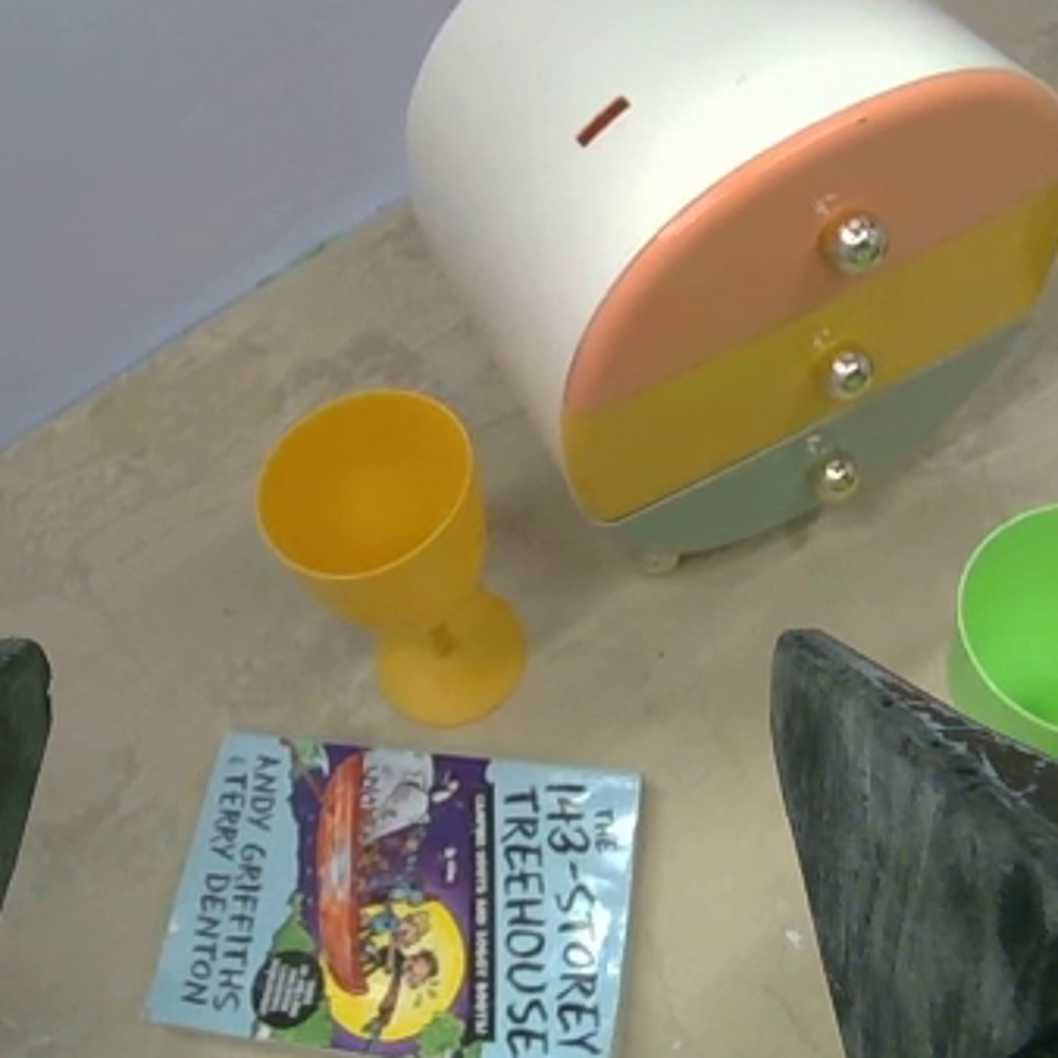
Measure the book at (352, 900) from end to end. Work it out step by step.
True span ≈ 19.7 cm
Edge pixels: (182, 879), (626, 935)
Apparent span = sqrt((626 - 182)^2 + (935 - 879)^2) = 448 px
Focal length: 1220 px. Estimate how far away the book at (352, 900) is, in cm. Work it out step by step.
Depth = focal length * true span / apparent span = 1220 * 19.7 / 448 = 53.6 cm
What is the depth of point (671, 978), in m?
0.502
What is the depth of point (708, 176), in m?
0.402
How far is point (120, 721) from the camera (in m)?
0.614
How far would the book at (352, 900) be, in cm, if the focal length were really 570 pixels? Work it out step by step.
Depth = focal length * true span / apparent span = 570 * 19.7 / 448 = 25.1 cm
